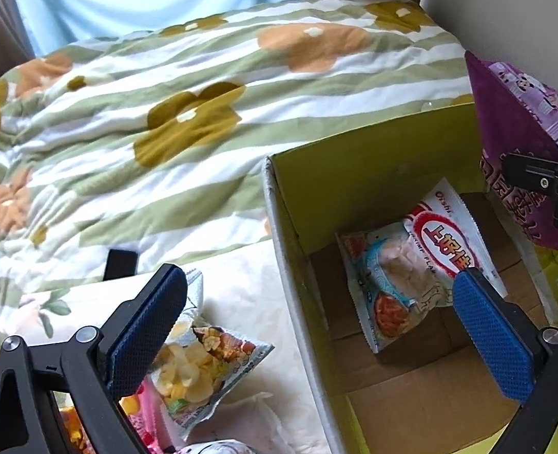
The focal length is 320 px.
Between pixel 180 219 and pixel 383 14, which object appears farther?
pixel 383 14

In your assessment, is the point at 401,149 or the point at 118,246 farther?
the point at 118,246

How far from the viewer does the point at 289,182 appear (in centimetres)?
25.3

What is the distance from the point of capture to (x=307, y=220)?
294 mm

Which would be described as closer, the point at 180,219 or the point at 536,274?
the point at 536,274

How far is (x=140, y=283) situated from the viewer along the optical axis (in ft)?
1.15

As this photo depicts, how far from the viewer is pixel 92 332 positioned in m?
0.08

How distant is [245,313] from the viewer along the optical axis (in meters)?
0.31

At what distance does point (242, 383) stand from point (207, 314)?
7.9 centimetres

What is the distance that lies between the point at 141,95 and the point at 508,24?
1081 millimetres

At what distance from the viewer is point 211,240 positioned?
0.56 m

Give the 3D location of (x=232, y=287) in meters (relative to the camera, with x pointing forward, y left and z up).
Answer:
(0.326, 0.049, -0.063)

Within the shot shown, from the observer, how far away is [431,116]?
0.772 ft

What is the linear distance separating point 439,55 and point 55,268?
3.702 feet

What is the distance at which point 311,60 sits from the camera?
29.19 inches

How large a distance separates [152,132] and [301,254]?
581 millimetres

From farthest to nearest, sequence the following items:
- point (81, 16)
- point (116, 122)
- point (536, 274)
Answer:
point (81, 16) → point (116, 122) → point (536, 274)

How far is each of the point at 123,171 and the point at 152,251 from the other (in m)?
0.22

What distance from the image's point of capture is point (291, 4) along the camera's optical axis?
93.3 cm

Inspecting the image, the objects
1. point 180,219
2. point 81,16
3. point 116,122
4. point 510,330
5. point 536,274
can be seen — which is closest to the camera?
point 510,330

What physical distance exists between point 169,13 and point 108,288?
3.862ft

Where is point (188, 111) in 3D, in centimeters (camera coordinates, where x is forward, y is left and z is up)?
(69.5, 22.0, 26.3)

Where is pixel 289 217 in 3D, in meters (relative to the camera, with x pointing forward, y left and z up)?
(0.274, -0.009, 0.008)
